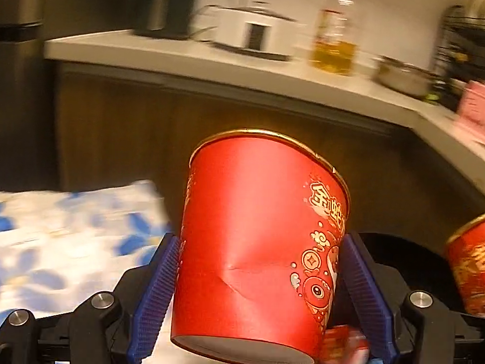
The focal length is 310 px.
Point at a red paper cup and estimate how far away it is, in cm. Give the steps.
Position in the image: (267, 206)
Edges: (181, 238), (336, 259)
Span in pixels = sqrt((336 - 181)^2 + (259 - 238)^2) = 156 px
Real span ≈ 5.7 cm
Distance from the camera = focal length * real span / span in pixels = 310 * 5.7 / 156 = 11.3 cm
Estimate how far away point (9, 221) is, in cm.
28.8
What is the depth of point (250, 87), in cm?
69.2
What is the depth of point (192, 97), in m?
0.713
